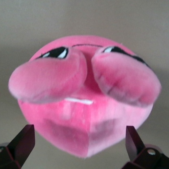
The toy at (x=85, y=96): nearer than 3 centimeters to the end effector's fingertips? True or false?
false
